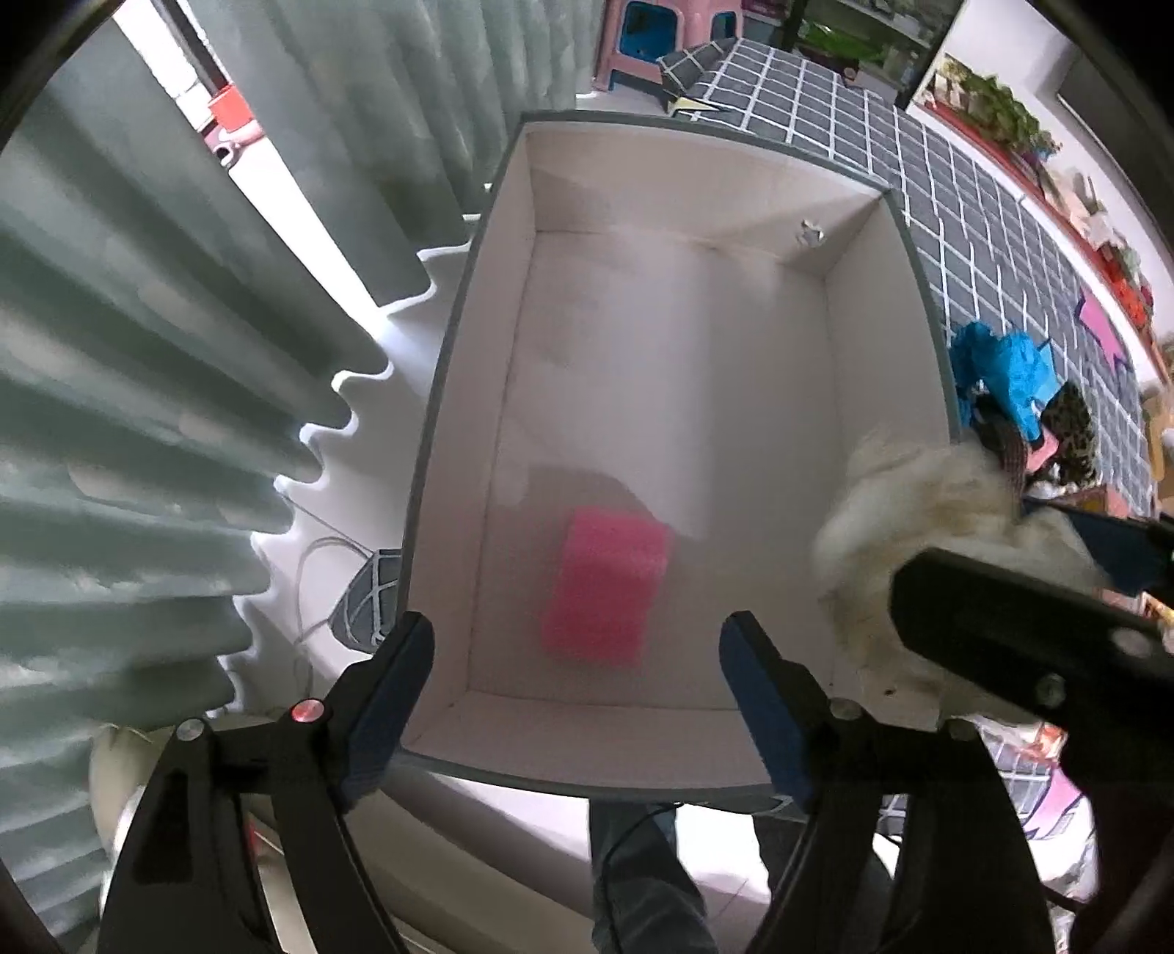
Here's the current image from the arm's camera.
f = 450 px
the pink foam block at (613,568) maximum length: 3in.
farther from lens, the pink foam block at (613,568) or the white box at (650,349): The white box.
